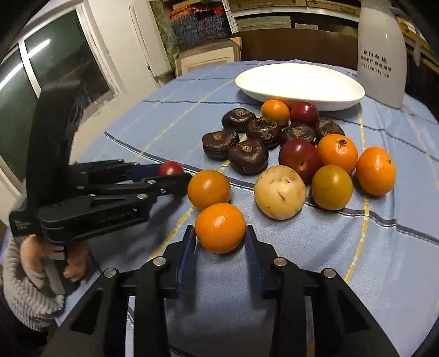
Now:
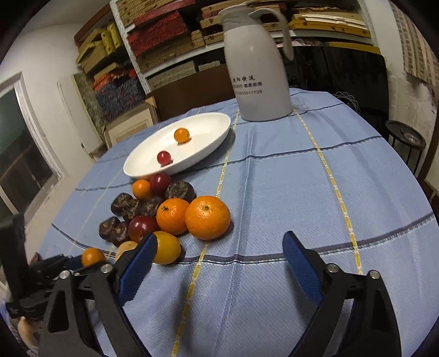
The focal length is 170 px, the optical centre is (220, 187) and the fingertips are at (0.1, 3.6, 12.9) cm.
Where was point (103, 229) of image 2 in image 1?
[210, 142]
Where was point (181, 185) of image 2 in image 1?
[334, 125]
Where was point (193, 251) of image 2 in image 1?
[353, 202]
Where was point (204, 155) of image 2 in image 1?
[342, 107]
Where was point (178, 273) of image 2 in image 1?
[342, 223]
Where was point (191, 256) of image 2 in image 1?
[351, 208]
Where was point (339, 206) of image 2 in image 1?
out of view
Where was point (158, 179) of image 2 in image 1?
[305, 107]
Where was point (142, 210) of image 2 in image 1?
[287, 134]
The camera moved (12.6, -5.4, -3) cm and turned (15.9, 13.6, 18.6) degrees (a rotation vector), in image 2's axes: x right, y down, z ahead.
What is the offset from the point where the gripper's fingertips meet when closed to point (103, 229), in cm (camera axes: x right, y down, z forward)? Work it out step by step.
Same point in image 1: (210, 142)
Lens distortion: too large to triangulate
Depth by eye ~ 21.4 cm
Right of the camera ~ -18.6 cm
Down from the camera ~ 6.7 cm
From the fingertips = (right, down, depth) - fingertips = (-18.6, 6.7, 21.4) - (0.1, 3.6, 12.9) = (-18.7, 3.1, 8.5) cm
Would the fingertips close on that exact spot? no
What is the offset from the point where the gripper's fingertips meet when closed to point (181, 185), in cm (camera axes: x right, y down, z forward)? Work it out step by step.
Same point in image 1: (334, 125)
Lens distortion: too large to triangulate
Depth by eye ~ 23.1 cm
Right of the camera = (x - centre x) * depth / focal length = (181 - 220) * 23.1 / 170 = -5.3 cm
Down from the camera = (y - centre y) * depth / focal length = (185 - 187) * 23.1 / 170 = -0.3 cm
From the fingertips = (right, down, depth) - fingertips = (-5.3, -0.3, 23.1) - (0.1, 3.6, 12.9) = (-5.4, -3.9, 10.2) cm
Would the fingertips close on that exact spot? no
